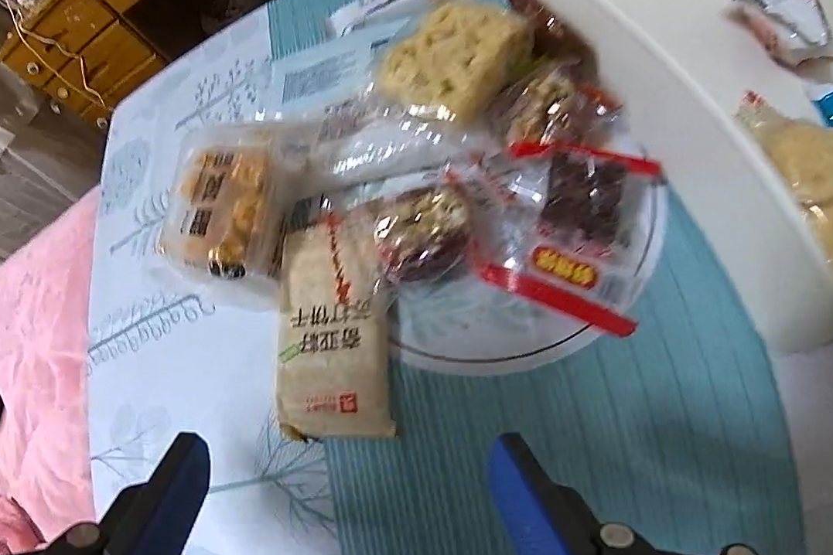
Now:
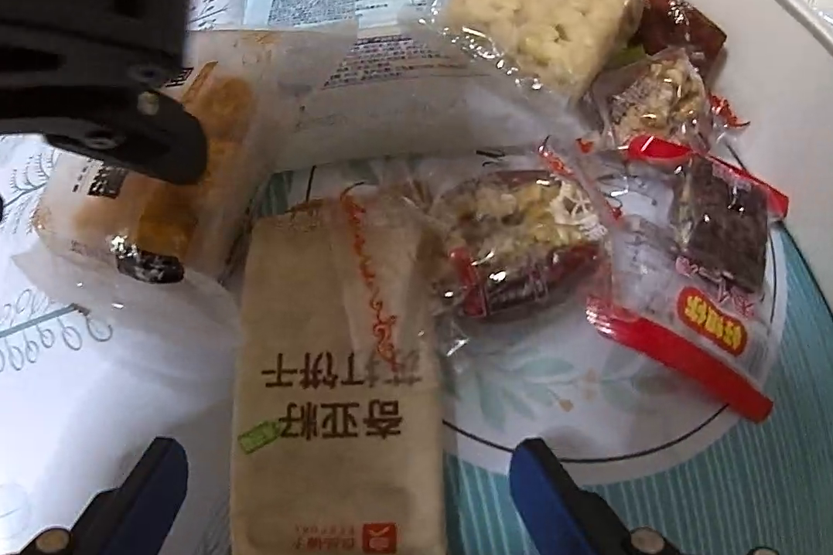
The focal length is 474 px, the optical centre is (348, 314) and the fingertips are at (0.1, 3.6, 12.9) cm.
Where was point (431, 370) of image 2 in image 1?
[376, 310]
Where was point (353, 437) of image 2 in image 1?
[335, 349]
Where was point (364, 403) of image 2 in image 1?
[341, 330]
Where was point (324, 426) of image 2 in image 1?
[321, 345]
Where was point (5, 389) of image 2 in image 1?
[149, 352]
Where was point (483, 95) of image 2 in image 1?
[412, 134]
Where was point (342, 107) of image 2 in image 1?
[330, 154]
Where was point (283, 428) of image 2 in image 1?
[301, 348]
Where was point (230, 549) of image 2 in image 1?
[281, 421]
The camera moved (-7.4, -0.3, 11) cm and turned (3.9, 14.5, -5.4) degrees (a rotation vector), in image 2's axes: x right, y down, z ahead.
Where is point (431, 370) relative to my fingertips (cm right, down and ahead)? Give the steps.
In image 1: (376, 310)
Lens distortion: small
Corrected for the turn = (376, 310) rotated by (-3.9, -14.5, 5.4) degrees = (254, 340)
Disparity in x = 254 - 431 = -177 px
Pixels from centre = 254 - 348 = -94 px
Depth = (focal length * move right - pixels from centre * move ahead) / disparity = (474 * (-7.4) - (-94) * 11) / (-177) = (-3507.6 - (-1034)) / (-177) = -2473.6 / (-177) = 14.0 cm
Right of the camera = (x - centre x) * depth / focal length = (431 - 348) * 14.0 / 474 = 2.5 cm
Down from the camera = (y - centre y) * depth / focal length = (370 - 314) * 14.0 / 474 = 1.7 cm
Offset = (right, down, depth) - fingertips = (2.5, 1.7, 14.0) - (0.1, 3.6, 12.9) = (2.4, -1.9, 1.1) cm
If I closed now, would that point be between the fingertips? no
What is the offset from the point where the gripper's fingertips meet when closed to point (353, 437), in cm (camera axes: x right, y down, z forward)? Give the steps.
In image 1: (335, 349)
Lens distortion: small
Corrected for the turn = (335, 349) rotated by (-3.9, -14.5, 5.4) degrees = (206, 377)
Disparity in x = 206 - 353 = -147 px
Pixels from centre = 206 - 348 = -142 px
Depth = (focal length * move right - pixels from centre * move ahead) / disparity = (474 * (-7.4) - (-142) * 11) / (-147) = (-3507.6 - (-1562)) / (-147) = -1945.6 / (-147) = 13.2 cm
Right of the camera = (x - centre x) * depth / focal length = (353 - 348) * 13.2 / 474 = 0.1 cm
Down from the camera = (y - centre y) * depth / focal length = (437 - 314) * 13.2 / 474 = 3.4 cm
Offset = (right, down, depth) - fingertips = (0.1, 3.4, 13.2) - (0.1, 3.6, 12.9) = (0.0, -0.2, 0.3) cm
If I closed now, would that point be between the fingertips? yes
